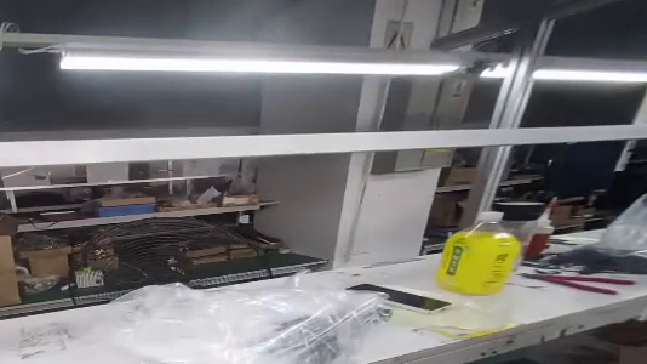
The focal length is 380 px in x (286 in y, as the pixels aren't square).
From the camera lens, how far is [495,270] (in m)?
0.972

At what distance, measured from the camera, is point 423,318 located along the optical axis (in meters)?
0.763

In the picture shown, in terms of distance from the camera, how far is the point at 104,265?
1903mm

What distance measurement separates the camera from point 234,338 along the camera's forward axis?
48.1 cm

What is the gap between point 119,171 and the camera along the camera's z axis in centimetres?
232.3

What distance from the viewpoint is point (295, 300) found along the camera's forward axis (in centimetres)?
65.6
